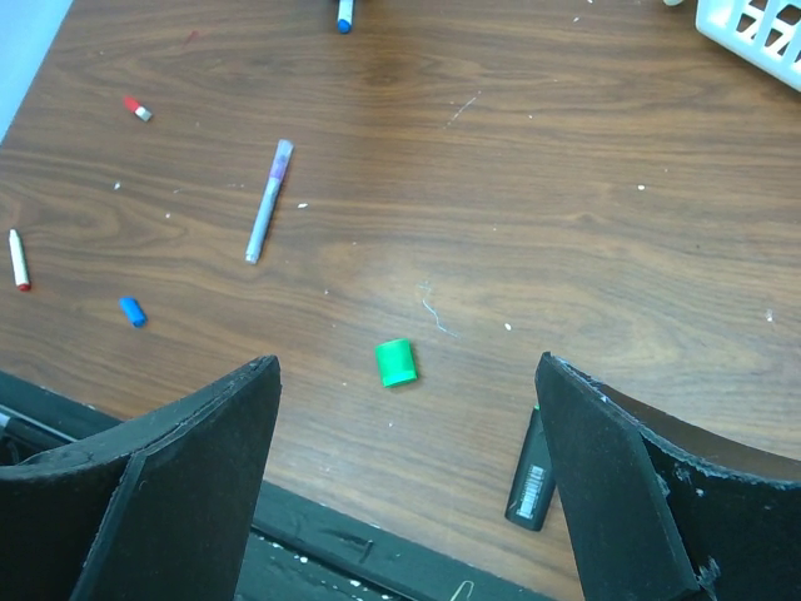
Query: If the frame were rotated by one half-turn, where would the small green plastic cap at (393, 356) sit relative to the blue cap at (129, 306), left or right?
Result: left
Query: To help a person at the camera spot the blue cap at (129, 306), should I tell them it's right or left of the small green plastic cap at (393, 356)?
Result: left
